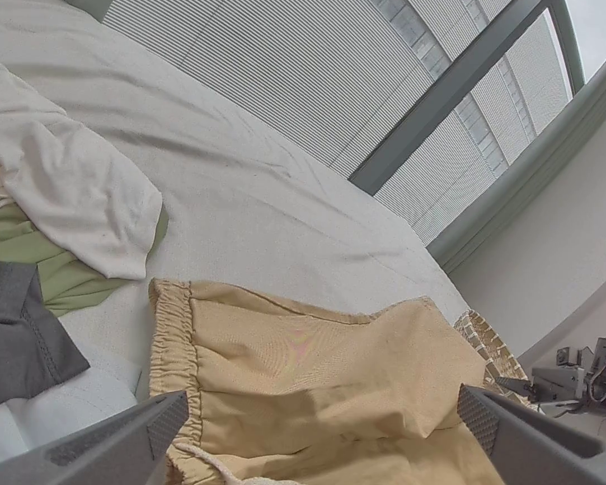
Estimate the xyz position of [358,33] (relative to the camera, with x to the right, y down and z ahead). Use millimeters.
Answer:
(226, -875, 1046)

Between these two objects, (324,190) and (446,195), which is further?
(446,195)

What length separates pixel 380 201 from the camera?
1533 mm

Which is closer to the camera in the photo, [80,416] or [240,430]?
[80,416]

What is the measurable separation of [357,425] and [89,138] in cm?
35.2

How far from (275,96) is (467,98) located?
972 millimetres

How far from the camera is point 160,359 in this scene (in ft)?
0.523

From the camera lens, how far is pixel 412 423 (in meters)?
0.243

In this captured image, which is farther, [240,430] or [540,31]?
[540,31]

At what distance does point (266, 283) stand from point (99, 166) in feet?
0.709

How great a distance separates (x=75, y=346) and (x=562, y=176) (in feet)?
8.130

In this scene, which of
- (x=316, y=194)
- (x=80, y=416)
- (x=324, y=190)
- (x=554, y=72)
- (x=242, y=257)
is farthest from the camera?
(x=554, y=72)

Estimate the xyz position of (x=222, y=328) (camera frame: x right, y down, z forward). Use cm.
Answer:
(-6.3, 6.7, 21.9)

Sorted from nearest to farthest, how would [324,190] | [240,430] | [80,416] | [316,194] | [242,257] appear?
1. [80,416]
2. [240,430]
3. [242,257]
4. [316,194]
5. [324,190]

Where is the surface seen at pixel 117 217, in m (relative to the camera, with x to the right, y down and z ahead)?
(-0.162, -0.023, 0.229)

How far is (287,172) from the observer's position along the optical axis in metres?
0.725

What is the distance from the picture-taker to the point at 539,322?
1485 millimetres

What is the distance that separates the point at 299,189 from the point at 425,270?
0.600 metres

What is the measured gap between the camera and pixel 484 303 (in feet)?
5.833

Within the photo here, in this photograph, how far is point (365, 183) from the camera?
145.2cm

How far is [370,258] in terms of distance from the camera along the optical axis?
650 millimetres

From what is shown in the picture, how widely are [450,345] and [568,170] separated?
2.120 meters

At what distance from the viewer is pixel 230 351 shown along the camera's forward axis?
0.665ft
